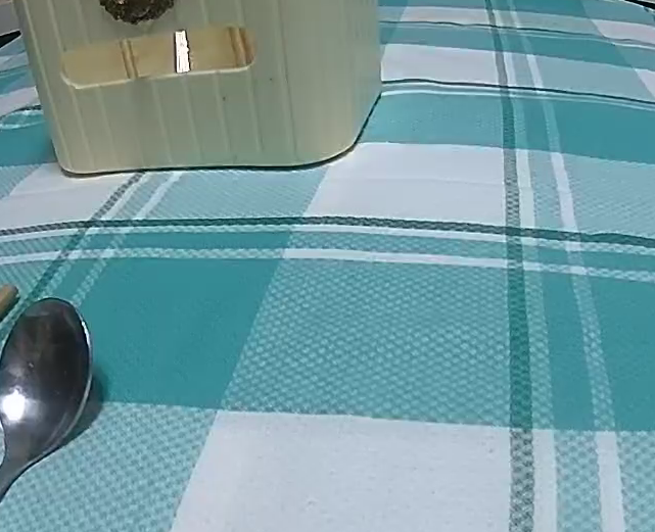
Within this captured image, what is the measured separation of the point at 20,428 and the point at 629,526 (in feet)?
0.517

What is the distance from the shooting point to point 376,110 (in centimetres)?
33.4

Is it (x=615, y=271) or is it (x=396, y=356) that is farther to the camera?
(x=615, y=271)

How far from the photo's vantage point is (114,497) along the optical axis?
0.141 metres

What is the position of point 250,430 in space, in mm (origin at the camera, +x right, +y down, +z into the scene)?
(-20, 42, 156)

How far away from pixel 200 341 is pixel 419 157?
0.143 m

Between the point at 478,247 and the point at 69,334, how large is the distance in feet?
0.451

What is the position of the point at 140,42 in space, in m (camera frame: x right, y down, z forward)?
(-0.080, -0.102, 0.257)

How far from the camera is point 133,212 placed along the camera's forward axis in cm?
26.2

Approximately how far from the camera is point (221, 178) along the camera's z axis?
281 millimetres

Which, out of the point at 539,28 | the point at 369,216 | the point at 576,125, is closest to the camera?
the point at 369,216

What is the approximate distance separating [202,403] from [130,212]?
0.415 feet

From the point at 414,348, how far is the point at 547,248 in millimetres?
73

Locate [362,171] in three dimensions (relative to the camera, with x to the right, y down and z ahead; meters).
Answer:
(0.015, -0.042, 0.273)

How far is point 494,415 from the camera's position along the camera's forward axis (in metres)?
0.154

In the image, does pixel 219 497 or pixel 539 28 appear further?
pixel 539 28

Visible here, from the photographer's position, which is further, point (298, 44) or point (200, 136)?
point (200, 136)

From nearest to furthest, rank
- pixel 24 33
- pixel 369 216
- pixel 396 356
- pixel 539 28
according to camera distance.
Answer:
pixel 396 356 < pixel 369 216 < pixel 24 33 < pixel 539 28

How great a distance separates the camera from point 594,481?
0.133 meters

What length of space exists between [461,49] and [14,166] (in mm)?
306

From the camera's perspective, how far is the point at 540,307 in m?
0.188

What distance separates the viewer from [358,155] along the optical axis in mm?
288

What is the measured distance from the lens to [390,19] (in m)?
0.519
